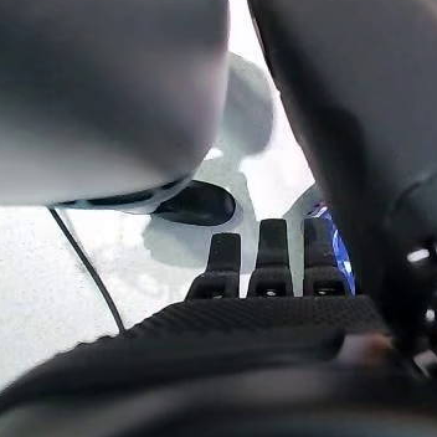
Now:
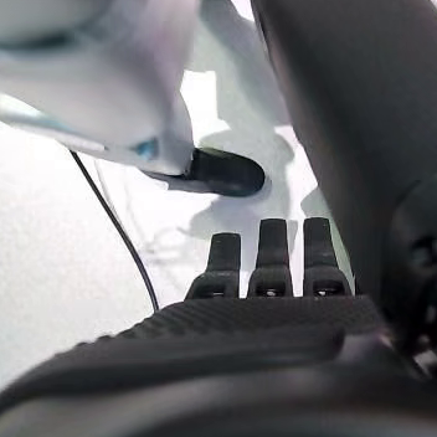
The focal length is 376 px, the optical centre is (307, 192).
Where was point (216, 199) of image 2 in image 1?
[187, 228]
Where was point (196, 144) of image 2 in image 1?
hidden
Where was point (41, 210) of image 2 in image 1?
[3, 248]
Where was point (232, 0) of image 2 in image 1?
hidden
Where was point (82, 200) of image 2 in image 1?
[47, 236]
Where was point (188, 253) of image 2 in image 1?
[159, 286]
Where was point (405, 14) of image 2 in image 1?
on the gripper
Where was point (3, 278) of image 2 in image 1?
out of view
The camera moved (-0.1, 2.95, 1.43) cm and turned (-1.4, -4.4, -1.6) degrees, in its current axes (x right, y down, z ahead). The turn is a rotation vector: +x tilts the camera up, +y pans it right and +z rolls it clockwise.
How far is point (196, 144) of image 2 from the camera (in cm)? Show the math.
In image 1: hidden, so can't triangulate
Depth by eye ≈ 59.8 cm
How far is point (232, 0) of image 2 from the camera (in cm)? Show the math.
In image 1: hidden, so can't triangulate
Depth by eye ≈ 60.0 cm
